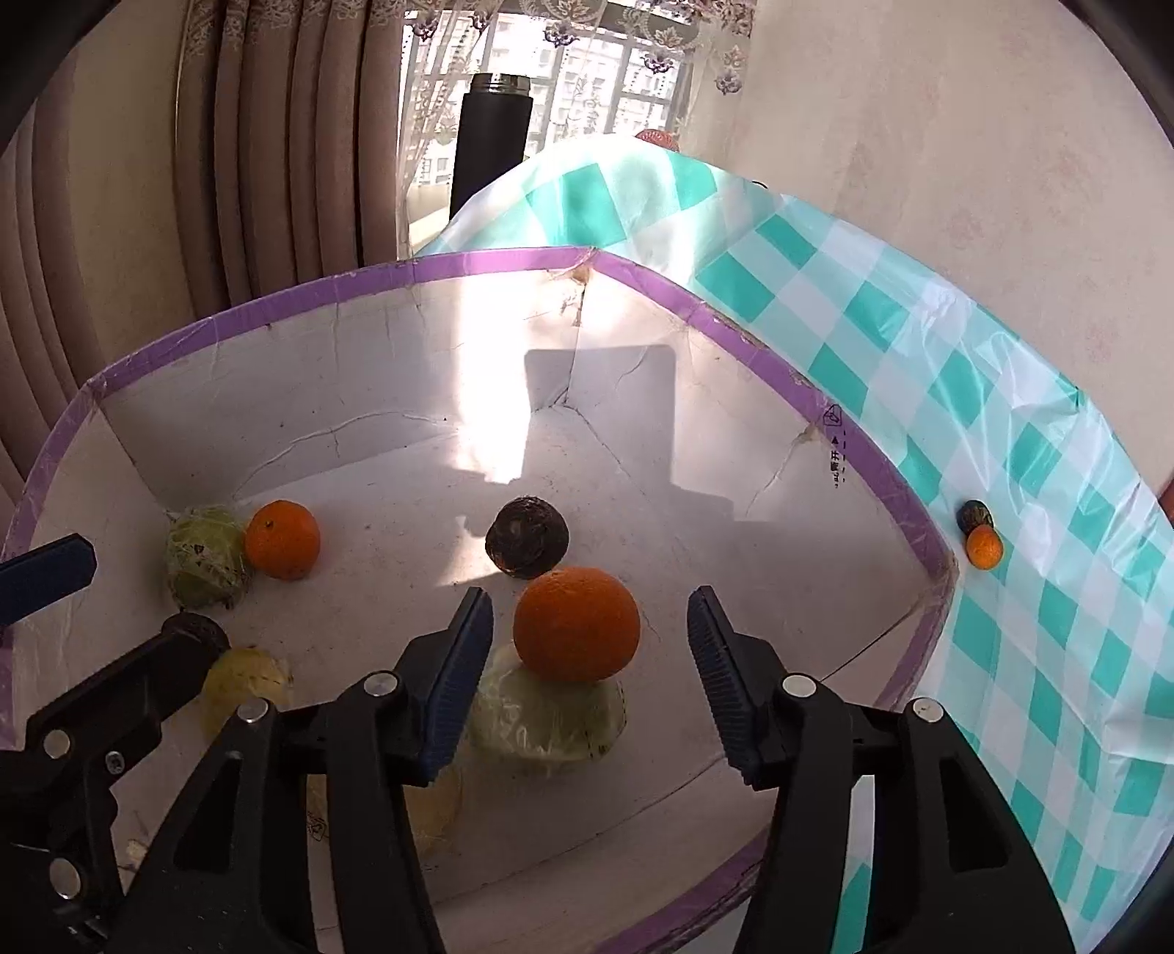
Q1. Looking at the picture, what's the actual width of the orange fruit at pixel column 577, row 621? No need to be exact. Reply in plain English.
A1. The width across the orange fruit at pixel column 577, row 621 works out to 0.04 metres.

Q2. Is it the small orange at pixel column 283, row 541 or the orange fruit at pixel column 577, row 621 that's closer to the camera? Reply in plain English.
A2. Comparing the small orange at pixel column 283, row 541 and the orange fruit at pixel column 577, row 621, the smaller distance from the camera belongs to the orange fruit.

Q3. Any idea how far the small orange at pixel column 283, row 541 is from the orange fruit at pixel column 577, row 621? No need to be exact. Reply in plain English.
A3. The actual distance between the small orange at pixel column 283, row 541 and the orange fruit at pixel column 577, row 621 is close to 0.15 metres.

